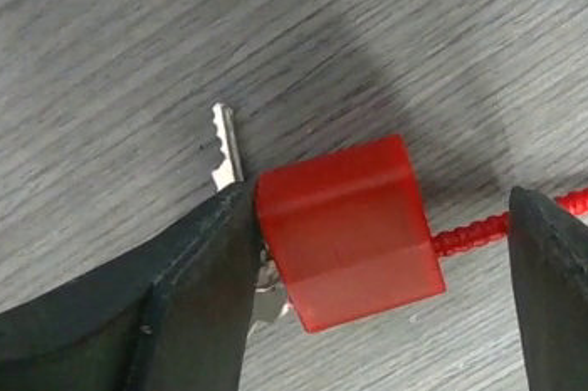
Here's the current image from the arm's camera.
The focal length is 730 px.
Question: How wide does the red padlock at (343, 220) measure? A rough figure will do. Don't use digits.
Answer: three centimetres

